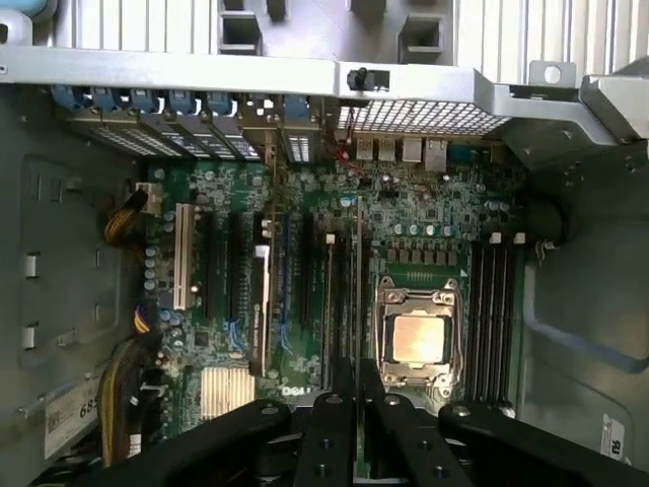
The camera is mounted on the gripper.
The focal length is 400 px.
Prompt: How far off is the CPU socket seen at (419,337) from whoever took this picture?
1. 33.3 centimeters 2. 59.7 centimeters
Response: 1.

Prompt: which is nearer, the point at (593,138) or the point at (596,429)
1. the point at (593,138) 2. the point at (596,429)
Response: 1.

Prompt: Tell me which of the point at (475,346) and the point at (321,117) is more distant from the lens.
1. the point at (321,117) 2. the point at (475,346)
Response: 2.

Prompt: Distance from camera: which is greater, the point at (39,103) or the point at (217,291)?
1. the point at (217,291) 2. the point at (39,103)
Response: 1.

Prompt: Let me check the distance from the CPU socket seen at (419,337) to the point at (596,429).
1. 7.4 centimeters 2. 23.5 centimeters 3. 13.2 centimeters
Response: 3.

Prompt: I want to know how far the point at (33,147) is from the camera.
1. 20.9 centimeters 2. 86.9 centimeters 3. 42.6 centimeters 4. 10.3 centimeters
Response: 1.

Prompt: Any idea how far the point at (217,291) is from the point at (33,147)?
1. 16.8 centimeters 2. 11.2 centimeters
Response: 1.

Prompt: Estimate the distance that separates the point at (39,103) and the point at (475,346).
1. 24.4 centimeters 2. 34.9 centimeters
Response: 2.

